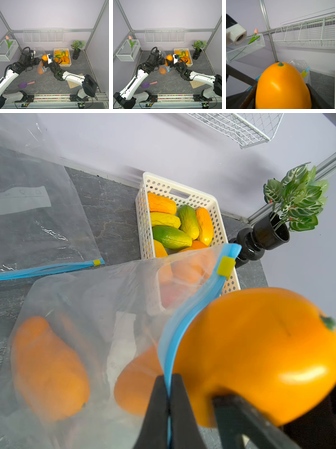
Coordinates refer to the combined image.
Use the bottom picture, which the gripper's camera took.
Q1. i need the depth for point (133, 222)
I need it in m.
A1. 0.504 m

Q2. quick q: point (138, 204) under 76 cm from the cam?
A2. Yes

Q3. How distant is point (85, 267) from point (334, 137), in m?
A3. 0.774 m

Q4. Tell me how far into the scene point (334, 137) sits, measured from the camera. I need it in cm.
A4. 55.6 cm

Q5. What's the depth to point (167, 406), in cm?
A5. 7.8 cm

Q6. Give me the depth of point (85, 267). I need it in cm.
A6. 39.6 cm

